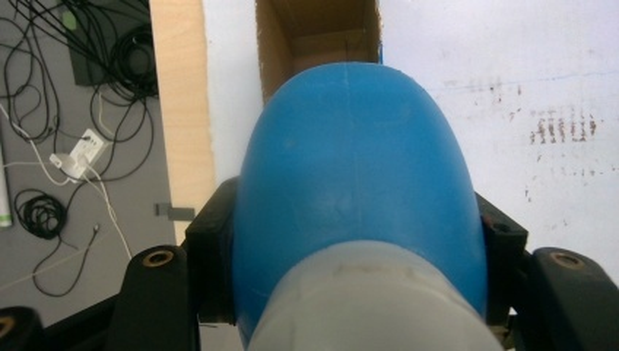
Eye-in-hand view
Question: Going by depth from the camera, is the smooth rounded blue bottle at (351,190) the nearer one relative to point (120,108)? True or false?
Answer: True.

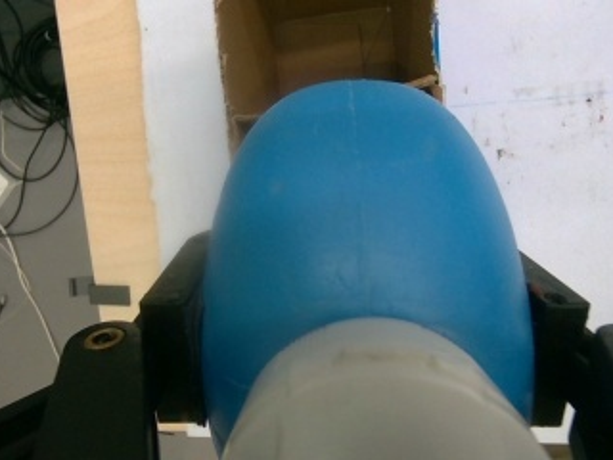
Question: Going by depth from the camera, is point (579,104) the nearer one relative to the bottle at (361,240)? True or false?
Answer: False.

